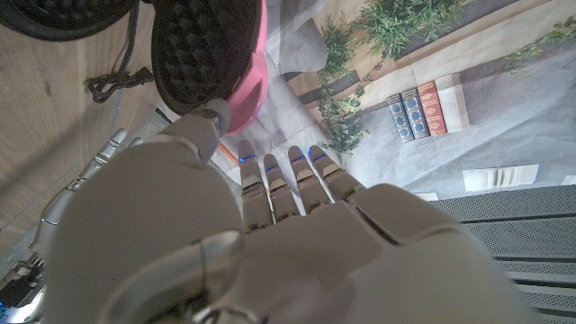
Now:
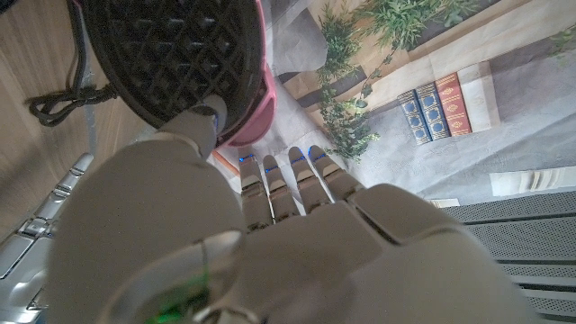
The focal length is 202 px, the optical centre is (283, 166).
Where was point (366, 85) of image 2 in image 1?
[360, 86]
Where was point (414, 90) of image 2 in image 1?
[399, 93]
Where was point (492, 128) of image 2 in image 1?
[463, 129]
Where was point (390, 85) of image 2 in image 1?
[379, 88]
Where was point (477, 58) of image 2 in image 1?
[450, 69]
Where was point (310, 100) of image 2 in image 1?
[310, 97]
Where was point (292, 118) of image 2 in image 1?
[292, 113]
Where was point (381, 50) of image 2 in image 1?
[372, 58]
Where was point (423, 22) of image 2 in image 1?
[407, 37]
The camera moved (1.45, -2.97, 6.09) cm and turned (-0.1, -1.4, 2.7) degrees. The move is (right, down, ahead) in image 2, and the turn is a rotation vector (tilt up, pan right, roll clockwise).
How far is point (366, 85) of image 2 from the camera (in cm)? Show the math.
Match in image 1: (360, 86)
Lens distortion: small, but non-square pixels can throw off triangulation
Depth by eye ≈ 41.5 cm
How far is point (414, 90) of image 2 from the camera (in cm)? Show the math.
Match in image 1: (399, 93)
Lens distortion: small, but non-square pixels can throw off triangulation
Depth by eye ≈ 39.9 cm
